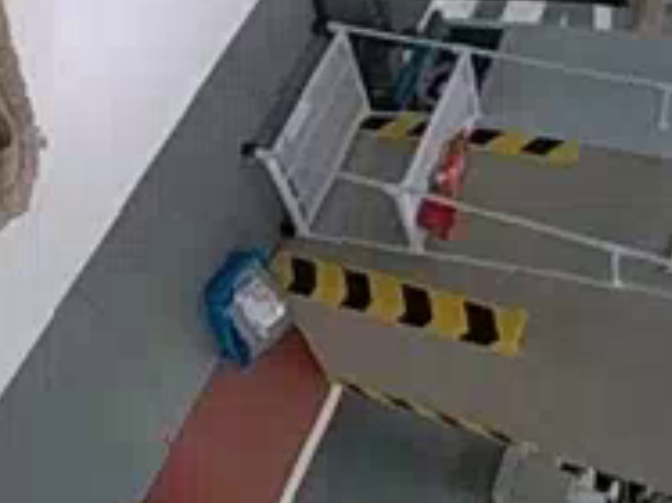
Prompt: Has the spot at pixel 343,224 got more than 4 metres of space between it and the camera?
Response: no

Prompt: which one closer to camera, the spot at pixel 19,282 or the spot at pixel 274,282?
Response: the spot at pixel 19,282

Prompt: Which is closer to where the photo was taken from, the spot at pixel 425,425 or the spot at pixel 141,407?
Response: the spot at pixel 141,407

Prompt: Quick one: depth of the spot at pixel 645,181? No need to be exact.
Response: around 2.3 metres

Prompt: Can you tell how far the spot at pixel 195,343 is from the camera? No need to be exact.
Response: around 2.2 metres

